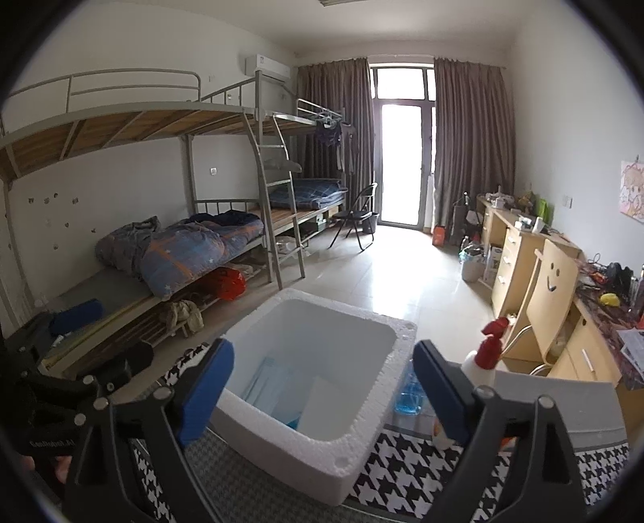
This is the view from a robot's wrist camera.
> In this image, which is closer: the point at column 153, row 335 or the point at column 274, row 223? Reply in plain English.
The point at column 153, row 335, it seems.
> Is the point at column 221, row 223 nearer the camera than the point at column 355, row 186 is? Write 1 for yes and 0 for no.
1
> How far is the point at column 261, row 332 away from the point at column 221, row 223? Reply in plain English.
The distance is about 1.82 m.
